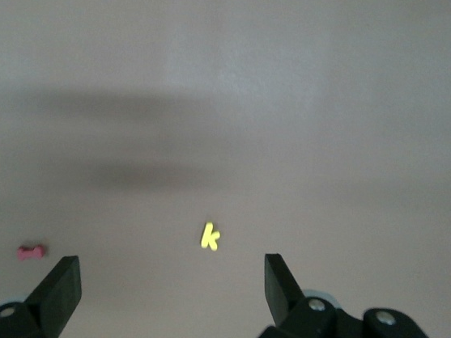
Does the TCP fall short of the yellow letter at x=210, y=236 after 60 cm along its heading? Write 1 for yes and 0 for no. -> 0
Does the TCP fall short of the red letter at x=31, y=253 after 40 cm along its heading? Write 1 for yes and 0 for no. -> 0
Do I correct left or right to get aligned with the red letter at x=31, y=253? Reply in plain English. -> Relative to the end effector, the red letter at x=31, y=253 falls on the left.
